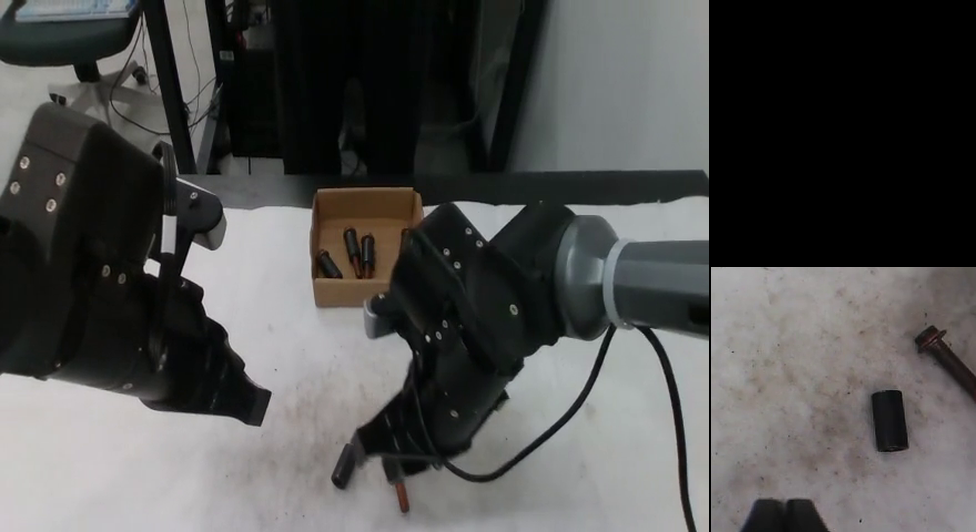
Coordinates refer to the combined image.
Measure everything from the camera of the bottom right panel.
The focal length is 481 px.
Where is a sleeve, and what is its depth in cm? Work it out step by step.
Position in the image: (889, 419)
Edges: (885, 391), (893, 451)
Apparent size = sqrt((893 - 885)**2 + (451 - 391)**2) = 61 px
Real size ~ 3.5 cm
Distance = focal length * real size / apparent size = 481 * 3.5 / 61 = 27.6 cm
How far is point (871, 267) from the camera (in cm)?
31.5
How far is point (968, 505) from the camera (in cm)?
28.2
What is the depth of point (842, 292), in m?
0.308
